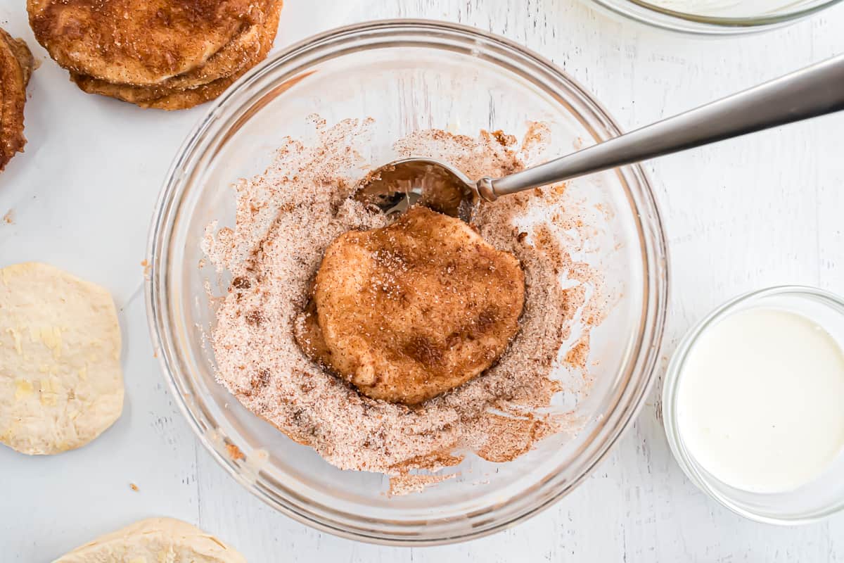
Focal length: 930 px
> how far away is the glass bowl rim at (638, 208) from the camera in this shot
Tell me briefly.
It's 35.6 cm away.
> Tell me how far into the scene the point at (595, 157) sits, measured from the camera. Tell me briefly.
Looks like 29.6 cm.
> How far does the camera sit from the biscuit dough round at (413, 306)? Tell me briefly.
Close to 36.6 cm.
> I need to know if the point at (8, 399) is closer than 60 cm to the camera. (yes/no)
Yes
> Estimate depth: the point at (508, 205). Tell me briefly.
38.2 cm from the camera.
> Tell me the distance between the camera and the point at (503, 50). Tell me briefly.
Estimated at 35.4 cm.
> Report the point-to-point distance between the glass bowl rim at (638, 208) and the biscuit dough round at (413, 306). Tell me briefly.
It comes to 9.4 cm.
